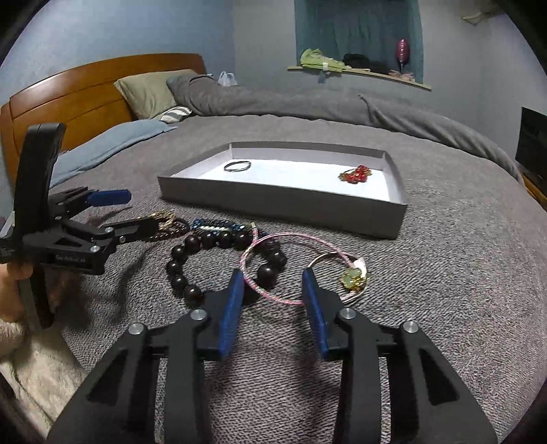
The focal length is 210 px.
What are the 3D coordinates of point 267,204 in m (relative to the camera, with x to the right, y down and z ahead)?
(-0.003, -0.019, 0.200)

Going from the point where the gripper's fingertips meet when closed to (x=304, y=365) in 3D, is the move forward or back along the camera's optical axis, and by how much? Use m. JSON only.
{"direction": "back", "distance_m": 0.023}

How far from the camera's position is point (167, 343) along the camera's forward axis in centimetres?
6.4

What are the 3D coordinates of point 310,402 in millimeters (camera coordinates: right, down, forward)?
(23, 103, 88)

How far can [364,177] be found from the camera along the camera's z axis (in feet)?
0.87

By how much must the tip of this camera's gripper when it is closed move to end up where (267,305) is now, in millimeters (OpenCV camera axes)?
(-3, 18, 4)

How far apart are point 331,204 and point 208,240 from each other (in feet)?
0.36

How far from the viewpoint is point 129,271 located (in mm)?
156

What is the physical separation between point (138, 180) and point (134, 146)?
1.389ft

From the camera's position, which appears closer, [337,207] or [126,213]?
[337,207]

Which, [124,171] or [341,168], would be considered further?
[124,171]

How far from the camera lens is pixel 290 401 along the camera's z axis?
89mm

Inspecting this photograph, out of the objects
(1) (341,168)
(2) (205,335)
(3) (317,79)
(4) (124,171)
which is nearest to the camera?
(2) (205,335)

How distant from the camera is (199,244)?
0.17 meters

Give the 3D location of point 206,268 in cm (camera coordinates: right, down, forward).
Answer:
(-5.0, 3.4, 15.7)

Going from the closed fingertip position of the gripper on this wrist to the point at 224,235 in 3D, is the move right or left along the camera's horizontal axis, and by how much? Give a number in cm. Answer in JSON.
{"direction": "left", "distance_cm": 4.0}

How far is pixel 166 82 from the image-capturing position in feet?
3.21

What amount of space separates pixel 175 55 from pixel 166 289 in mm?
1853

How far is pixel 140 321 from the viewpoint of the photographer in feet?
0.41

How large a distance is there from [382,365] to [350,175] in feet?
0.78

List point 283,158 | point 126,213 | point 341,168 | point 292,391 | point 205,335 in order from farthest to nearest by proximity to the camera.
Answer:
1. point 283,158
2. point 341,168
3. point 126,213
4. point 292,391
5. point 205,335

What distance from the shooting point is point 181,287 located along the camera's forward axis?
0.14 m

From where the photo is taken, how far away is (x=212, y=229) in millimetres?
197

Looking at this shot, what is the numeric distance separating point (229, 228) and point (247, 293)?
7.9cm

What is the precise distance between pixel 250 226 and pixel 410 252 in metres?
0.14

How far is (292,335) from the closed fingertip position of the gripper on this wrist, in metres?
0.04

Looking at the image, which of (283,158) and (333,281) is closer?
(333,281)
